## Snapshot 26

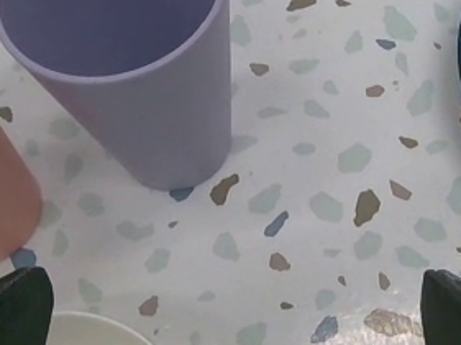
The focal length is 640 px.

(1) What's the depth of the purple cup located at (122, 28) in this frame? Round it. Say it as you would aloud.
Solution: twelve inches
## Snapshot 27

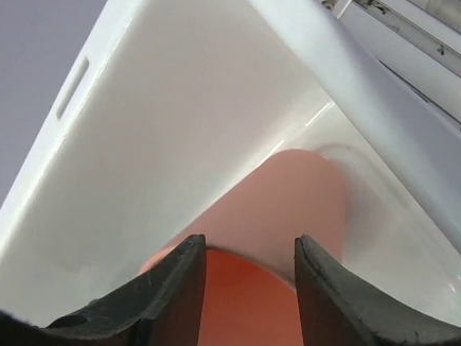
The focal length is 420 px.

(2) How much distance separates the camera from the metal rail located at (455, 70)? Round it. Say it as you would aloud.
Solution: ten inches
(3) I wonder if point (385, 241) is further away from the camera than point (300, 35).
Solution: yes
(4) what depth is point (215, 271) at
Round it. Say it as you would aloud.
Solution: seven inches
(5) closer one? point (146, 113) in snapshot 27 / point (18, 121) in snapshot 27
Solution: point (146, 113) in snapshot 27
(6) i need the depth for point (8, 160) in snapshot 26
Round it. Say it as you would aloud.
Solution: twelve inches
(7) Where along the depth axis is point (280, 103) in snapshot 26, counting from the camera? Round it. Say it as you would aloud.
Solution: fourteen inches
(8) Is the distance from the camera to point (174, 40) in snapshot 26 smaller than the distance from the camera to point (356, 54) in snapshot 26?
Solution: yes
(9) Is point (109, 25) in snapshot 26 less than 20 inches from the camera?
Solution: yes
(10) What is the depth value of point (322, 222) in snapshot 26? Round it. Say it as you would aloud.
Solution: thirteen inches
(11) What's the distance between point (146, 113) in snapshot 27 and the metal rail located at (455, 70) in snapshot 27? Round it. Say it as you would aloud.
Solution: seven inches
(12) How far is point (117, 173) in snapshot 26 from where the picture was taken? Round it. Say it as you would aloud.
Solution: fourteen inches
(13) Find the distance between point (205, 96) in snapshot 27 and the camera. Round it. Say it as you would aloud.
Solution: nine inches
